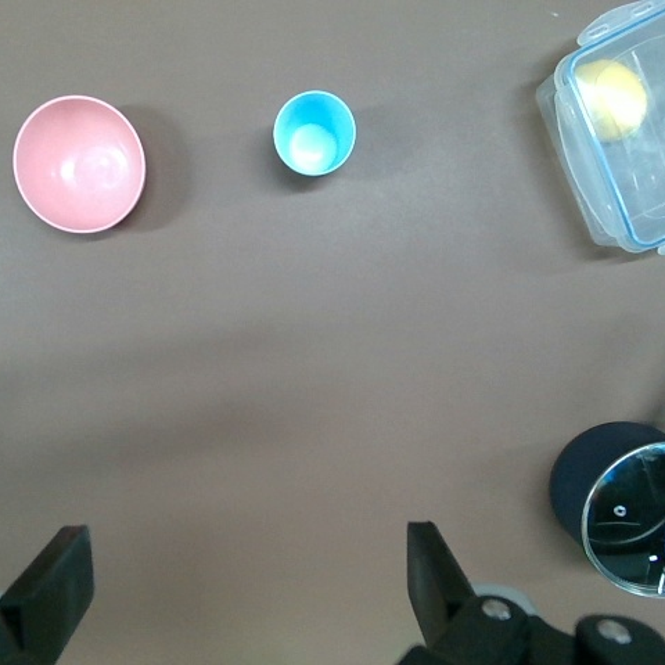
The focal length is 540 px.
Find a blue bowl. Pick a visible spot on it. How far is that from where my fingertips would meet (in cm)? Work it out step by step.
Where the fingertips would meet: at (252, 529), depth ≈ 16.4 cm
Blue bowl: at (313, 132), depth ≈ 57.1 cm
Ahead = object depth − fingertip depth = 57.1 − 16.4 = 40.7 cm
Right of the fingertips ≈ 3.9 cm
Down from the fingertips ≈ -27.6 cm
Straight-line distance = √(ahead² + right² + down²) = √(40.7² + 3.9² + (-27.6)²) = 49.3 cm
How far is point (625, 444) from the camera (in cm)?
56.5
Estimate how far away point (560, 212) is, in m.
0.58
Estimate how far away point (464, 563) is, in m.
0.65
